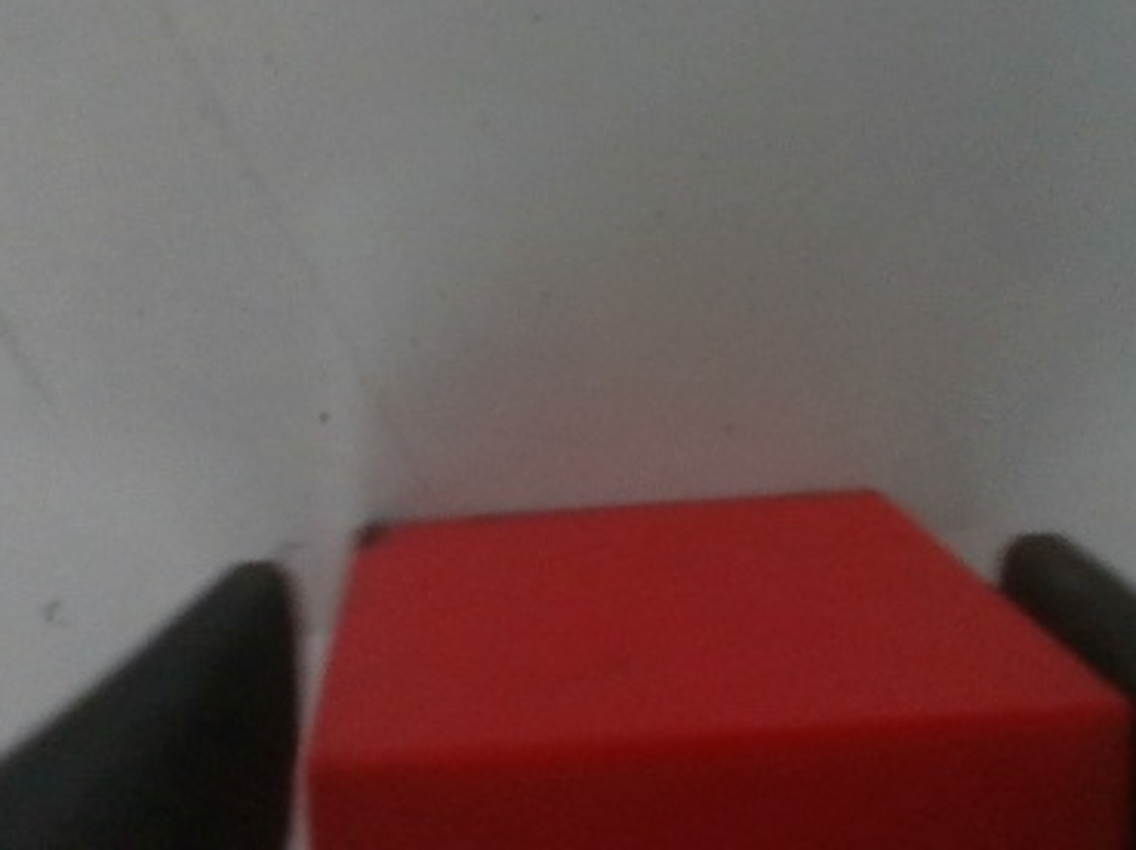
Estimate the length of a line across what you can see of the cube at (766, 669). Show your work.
Physical size ≈ 5.4 cm
Edge pixels: (327, 669), (1091, 669)
Size in pixels = 1091 - 327 = 764 px
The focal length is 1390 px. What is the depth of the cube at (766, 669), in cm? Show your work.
Distance from the camera = focal length × physical size / size in pixels = 1390 × 5.4 / 764 = 9.8 cm
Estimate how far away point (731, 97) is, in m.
0.137
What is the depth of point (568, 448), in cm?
13.6
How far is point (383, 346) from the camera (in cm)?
13.1
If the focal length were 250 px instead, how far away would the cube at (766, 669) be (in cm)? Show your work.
Distance from the camera = focal length × physical size / size in pixels = 250 × 5.4 / 764 = 1.8 cm
